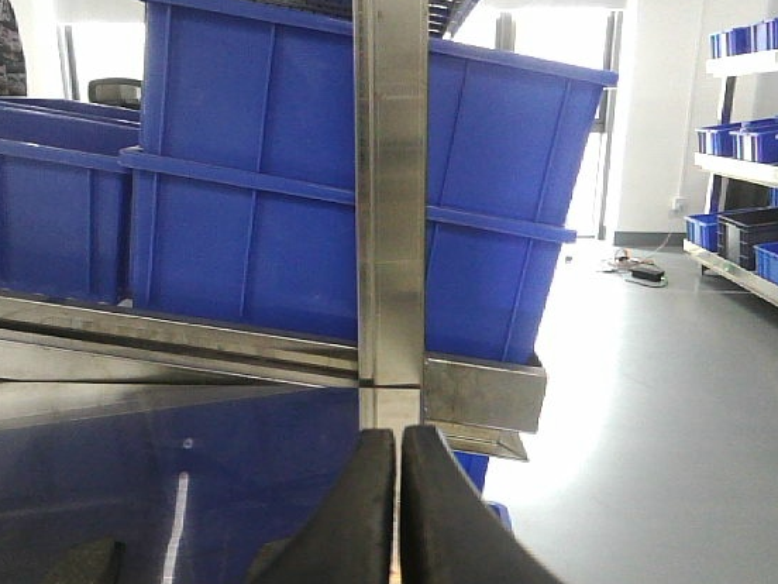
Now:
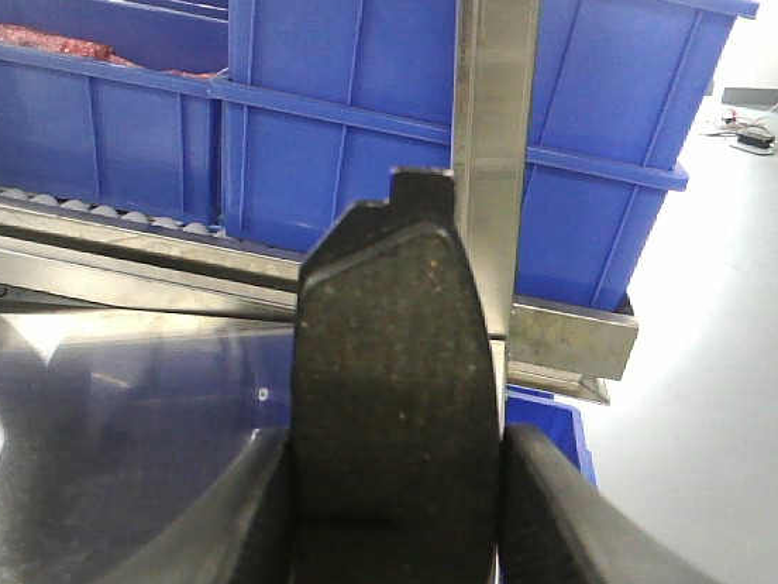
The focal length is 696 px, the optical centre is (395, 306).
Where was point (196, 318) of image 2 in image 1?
[98, 385]
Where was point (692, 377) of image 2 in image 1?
[616, 487]
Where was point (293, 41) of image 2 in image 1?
[204, 114]
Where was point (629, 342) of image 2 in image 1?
[540, 392]
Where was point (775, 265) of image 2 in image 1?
[680, 381]
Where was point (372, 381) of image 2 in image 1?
moved
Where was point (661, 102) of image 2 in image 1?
[545, 163]
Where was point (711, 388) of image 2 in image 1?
[635, 497]
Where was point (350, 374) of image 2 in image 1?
moved
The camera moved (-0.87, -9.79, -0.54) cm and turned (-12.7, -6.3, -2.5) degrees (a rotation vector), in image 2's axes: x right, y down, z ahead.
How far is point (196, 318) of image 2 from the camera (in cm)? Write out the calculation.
Match in image 1: (98, 385)
Lens distortion: small
Corrected for the turn = (98, 385) rotated by (12.7, 6.3, 2.5) degrees = (185, 219)
Disparity in y = 219 - 318 = -99 px
Pixels from centre = 219 - 306 = -87 px
Depth = (focal length × move down - pixels from centre × move ahead) / disparity = (696 × (-9.79) - (-87) × (-0.54)) / (-99) = (-6813.84 - 46.98) / (-99) = -6860.82 / (-99) = 69.3 cm
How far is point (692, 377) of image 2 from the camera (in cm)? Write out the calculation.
Match in image 1: (616, 487)
Lens distortion: small
Corrected for the turn = (616, 487) rotated by (12.7, 6.3, 2.5) degrees = (690, 344)
Disparity in y = 344 - 377 = -33 px
Pixels from centre = 344 - 306 = 38 px
Depth = (focal length × move down - pixels from centre × move ahead) / disparity = (696 × (-9.79) - 38 × (-0.54)) / (-33) = (-6813.84 - (-20.52)) / (-33) = -6793.32 / (-33) = 205.9 cm
